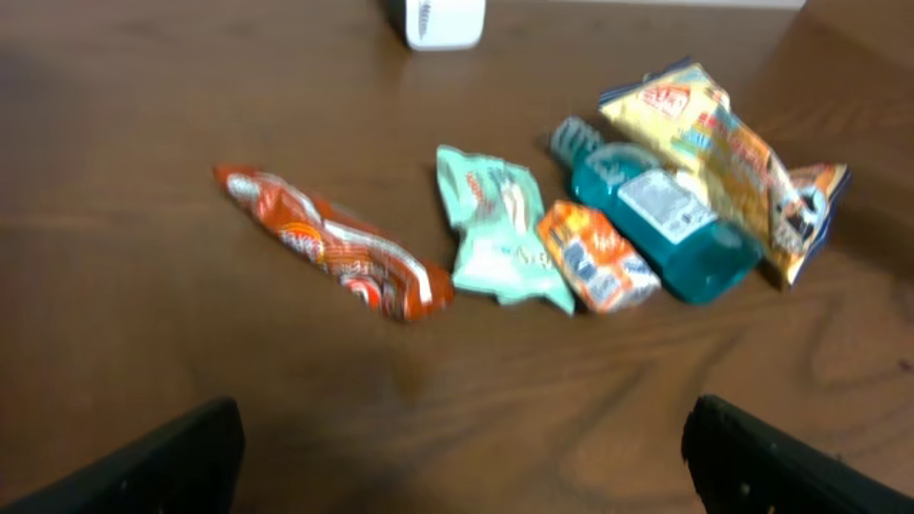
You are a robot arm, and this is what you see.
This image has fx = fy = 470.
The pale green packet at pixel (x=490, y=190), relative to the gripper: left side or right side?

right

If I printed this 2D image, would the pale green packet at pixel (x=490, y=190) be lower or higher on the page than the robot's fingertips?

higher

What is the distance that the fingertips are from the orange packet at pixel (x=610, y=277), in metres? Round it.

0.20

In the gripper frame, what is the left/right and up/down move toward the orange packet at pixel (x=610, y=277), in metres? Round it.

right: 0.09; down: 0.06

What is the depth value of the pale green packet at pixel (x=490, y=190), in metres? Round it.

0.31

